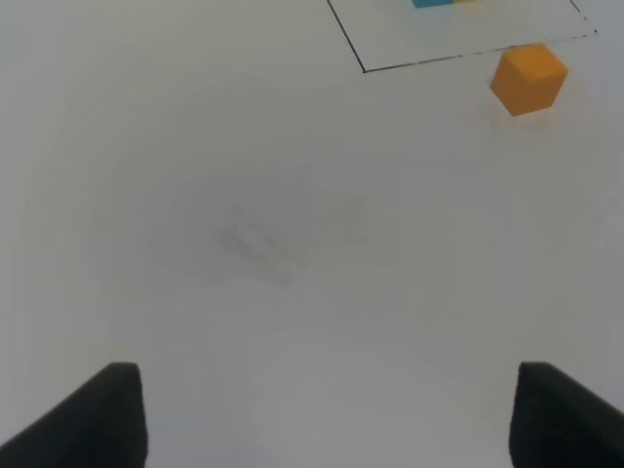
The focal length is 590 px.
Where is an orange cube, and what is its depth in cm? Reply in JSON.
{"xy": [526, 79], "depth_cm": 47.0}
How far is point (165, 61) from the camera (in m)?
0.514
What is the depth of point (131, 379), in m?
0.112
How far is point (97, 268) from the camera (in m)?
0.395
